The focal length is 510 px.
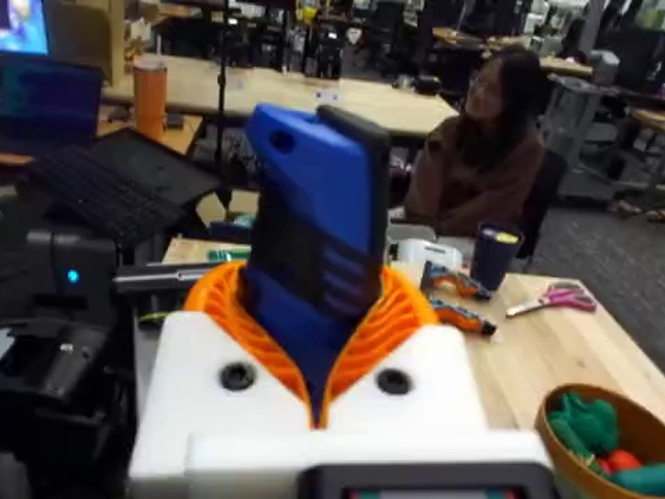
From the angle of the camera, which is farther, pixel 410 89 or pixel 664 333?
pixel 410 89

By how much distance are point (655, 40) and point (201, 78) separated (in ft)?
10.633

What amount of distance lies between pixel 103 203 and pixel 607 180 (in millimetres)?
3485

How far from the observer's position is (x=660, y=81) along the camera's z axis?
3720mm

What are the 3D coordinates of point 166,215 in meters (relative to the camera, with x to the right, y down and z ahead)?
(-0.321, -0.066, 0.966)

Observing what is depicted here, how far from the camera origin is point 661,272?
2754 mm

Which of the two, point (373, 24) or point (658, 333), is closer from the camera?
point (658, 333)

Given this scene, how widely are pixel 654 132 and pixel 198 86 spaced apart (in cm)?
296.8

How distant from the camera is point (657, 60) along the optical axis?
12.139 feet

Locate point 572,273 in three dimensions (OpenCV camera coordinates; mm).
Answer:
(1181, 119, 2566)

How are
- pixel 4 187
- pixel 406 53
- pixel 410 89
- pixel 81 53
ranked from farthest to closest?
pixel 406 53 → pixel 410 89 → pixel 4 187 → pixel 81 53

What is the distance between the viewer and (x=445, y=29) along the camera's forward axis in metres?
4.366

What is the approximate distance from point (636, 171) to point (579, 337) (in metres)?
3.531

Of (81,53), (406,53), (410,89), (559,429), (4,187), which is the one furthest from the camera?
(406,53)

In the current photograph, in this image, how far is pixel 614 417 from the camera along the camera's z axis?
56.3cm

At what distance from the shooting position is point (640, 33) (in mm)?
3687

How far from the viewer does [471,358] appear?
0.762 m

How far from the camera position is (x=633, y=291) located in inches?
98.64

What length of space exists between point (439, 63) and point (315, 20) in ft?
4.168

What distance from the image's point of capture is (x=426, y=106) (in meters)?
2.522

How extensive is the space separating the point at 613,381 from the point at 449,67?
3859 millimetres

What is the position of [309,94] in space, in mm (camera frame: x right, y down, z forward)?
(-108, -717, 2337)

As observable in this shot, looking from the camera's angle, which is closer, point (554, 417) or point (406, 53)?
point (554, 417)
